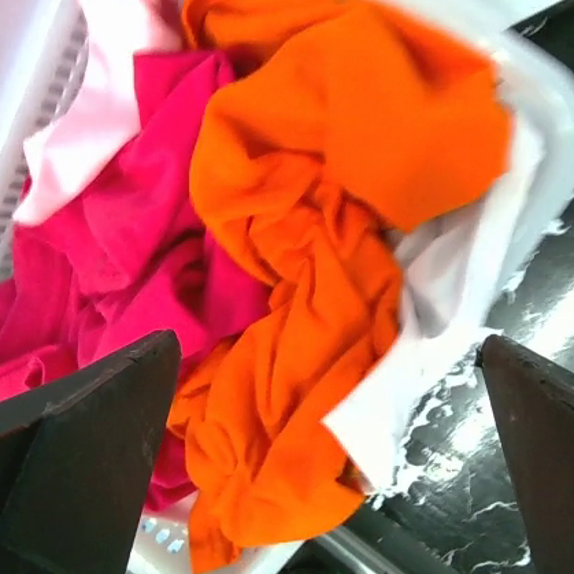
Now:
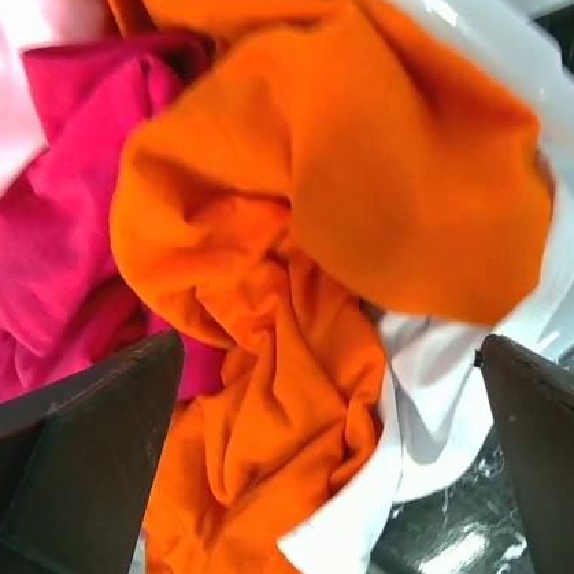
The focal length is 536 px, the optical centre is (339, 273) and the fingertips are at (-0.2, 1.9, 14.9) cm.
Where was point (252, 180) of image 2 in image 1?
[294, 138]
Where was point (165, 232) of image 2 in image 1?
[231, 174]
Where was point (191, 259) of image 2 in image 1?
[249, 197]
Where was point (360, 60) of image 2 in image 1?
[373, 41]
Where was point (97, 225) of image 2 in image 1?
[176, 181]
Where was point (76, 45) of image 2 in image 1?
[169, 51]
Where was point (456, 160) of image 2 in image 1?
[440, 96]
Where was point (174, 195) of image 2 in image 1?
[239, 146]
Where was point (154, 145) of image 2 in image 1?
[227, 107]
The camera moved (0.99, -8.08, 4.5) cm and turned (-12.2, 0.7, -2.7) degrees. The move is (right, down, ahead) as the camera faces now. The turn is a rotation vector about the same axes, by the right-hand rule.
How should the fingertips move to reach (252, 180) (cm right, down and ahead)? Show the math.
Match in image 1: (294, 138)
Lens distortion: small
With the camera's turn undone = (294, 138) rotated by (12.2, -0.7, 2.7) degrees = (293, 5)
Disparity in y = 5 − 180 = -175 px
Pixels from centre = 5 − 273 = -268 px
Depth = (focal length × move down − pixels from centre × move ahead) / disparity = (536 × (-8.08) − (-268) × 4.5) / (-175) = (-4330.88 − (-1206)) / (-175) = -3124.88 / (-175) = 17.9 cm
Right of the camera = (x − centre x) × depth / focal length = (252 − 339) × 17.9 / 536 = -2.9 cm
Down from the camera = (y − centre y) × depth / focal length = (180 − 273) × 17.9 / 536 = -3.1 cm
Offset = (right, down, depth) − fingertips = (-2.9, -3.1, 17.9) − (-0.2, 1.9, 14.9) = (-2.7, -5.0, 3.0) cm
If I closed now, would that point be between the fingertips? no
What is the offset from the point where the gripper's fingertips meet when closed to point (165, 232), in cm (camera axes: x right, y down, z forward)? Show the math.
Match in image 1: (231, 174)
Lens distortion: small
With the camera's turn undone = (231, 174) rotated by (12.2, -0.7, 2.7) degrees = (225, 43)
Disparity in y = 43 − 232 = -189 px
Pixels from centre = 43 − 273 = -230 px
Depth = (focal length × move down − pixels from centre × move ahead) / disparity = (536 × (-8.08) − (-230) × 4.5) / (-189) = (-4330.88 − (-1035)) / (-189) = -3295.88 / (-189) = 17.4 cm
Right of the camera = (x − centre x) × depth / focal length = (165 − 339) × 17.4 / 536 = -5.6 cm
Down from the camera = (y − centre y) × depth / focal length = (232 − 273) × 17.4 / 536 = -1.3 cm
Offset = (right, down, depth) − fingertips = (-5.6, -1.3, 17.4) − (-0.2, 1.9, 14.9) = (-5.4, -3.2, 2.5) cm
If I closed now, would that point be between the fingertips? no
